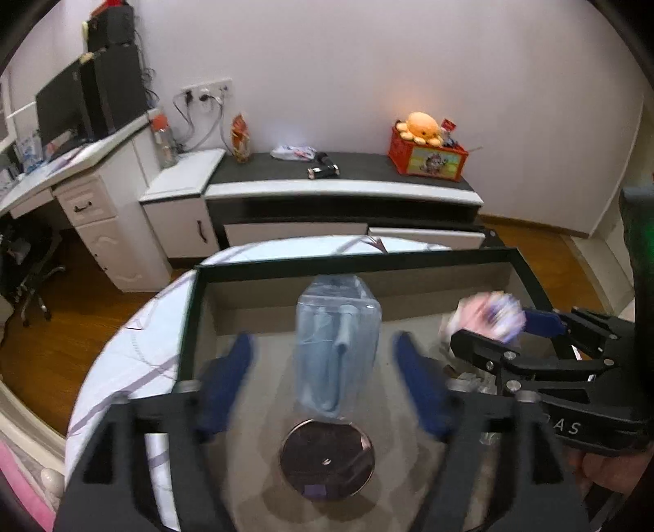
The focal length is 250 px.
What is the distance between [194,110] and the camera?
0.884 metres

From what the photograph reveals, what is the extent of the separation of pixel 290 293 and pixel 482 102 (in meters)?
1.420

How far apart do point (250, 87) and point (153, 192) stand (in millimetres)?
610

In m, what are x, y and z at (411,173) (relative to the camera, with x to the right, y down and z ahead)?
(0.402, -0.422, 1.005)

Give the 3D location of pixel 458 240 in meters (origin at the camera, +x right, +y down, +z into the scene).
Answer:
(0.636, -0.135, 1.032)

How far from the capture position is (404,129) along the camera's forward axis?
90.4cm

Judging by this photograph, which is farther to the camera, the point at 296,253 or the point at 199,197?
the point at 199,197

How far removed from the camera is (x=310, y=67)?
81.0cm

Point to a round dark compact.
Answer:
(327,458)

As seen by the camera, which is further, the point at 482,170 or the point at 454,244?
the point at 482,170

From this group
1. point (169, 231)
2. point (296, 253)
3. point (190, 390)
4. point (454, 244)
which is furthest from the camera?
point (454, 244)

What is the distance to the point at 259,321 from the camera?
19.4cm

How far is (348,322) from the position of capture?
0.299ft

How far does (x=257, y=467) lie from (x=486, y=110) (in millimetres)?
1556

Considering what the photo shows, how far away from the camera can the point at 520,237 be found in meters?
1.440

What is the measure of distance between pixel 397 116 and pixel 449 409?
1.252 meters

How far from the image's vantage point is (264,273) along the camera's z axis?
173 mm

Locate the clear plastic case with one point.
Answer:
(337, 339)

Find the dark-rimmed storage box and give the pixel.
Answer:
[351, 262]

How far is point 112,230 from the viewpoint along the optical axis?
2.346 ft
